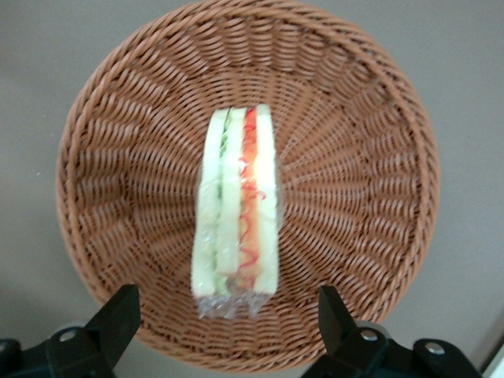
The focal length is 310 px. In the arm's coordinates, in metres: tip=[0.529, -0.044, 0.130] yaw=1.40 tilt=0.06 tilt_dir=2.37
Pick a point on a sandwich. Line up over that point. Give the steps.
Sandwich: at (235, 213)
Spot straight below the gripper: (231, 290)
Offset right in the picture ≈ 0.003 m
Offset up in the picture ≈ 0.037 m
Picture right, in the arm's axes = (cos(yaw), sin(yaw)) = (cos(1.40), sin(1.40)) = (0.170, 0.985)
Picture up, in the arm's axes = (-sin(yaw), cos(yaw)) = (-0.985, 0.170)
Move = offset right × picture right + offset up × picture up = 0.003 × (0.170, 0.985) + 0.037 × (-0.985, 0.170) = (-0.036, 0.009) m
New position = tip + move = (0.529, -0.044) + (-0.036, 0.009) = (0.493, -0.035) m
Distance to move = √((-0.036)² + 0.009²) = 0.037 m
Already lined up (within 0.02 m)? 0.037 ≥ 0.02, so no
